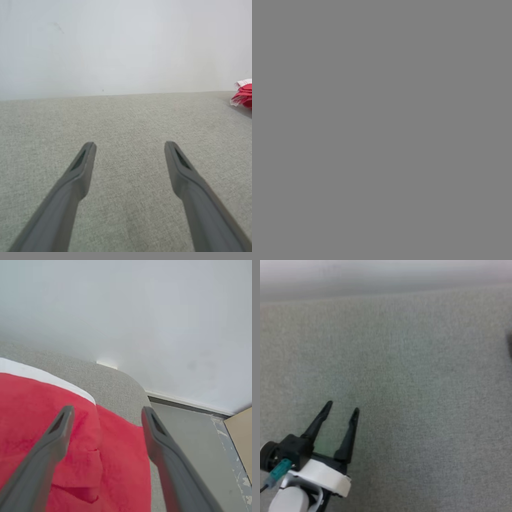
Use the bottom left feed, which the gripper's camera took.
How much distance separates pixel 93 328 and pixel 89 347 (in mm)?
73

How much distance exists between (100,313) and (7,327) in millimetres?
256

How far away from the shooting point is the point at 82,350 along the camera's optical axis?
54.5cm

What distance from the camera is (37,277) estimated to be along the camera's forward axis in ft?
1.123

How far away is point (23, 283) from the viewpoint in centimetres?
34.9

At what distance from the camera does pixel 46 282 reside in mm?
355

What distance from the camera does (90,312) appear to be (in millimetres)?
430

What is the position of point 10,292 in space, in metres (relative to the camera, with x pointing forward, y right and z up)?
(0.359, -0.260, 0.213)

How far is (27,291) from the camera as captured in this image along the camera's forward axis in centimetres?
36.4

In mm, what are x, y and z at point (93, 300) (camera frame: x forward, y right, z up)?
(405, -78, 204)

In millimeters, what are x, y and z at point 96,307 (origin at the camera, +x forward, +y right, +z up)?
(421, -73, 195)

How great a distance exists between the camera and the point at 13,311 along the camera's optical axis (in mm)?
395

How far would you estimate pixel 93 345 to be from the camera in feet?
1.738

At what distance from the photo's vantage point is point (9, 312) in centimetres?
39.7
